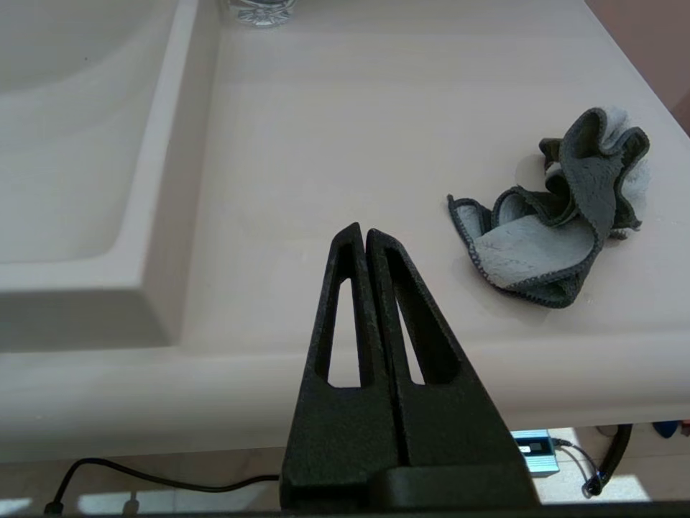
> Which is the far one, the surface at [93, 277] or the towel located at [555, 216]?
The towel located at [555, 216].
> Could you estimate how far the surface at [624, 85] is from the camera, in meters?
0.409 m.
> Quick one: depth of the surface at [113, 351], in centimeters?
23.2 cm.
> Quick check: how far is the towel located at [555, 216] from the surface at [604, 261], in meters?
0.058 m.
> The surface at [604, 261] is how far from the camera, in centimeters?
30.0 cm.
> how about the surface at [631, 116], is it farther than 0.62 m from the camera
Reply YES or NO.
NO.
